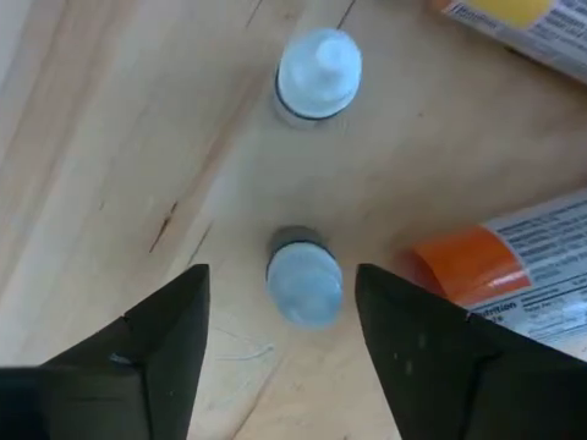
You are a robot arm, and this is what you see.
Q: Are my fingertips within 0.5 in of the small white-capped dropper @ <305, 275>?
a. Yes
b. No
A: b. No
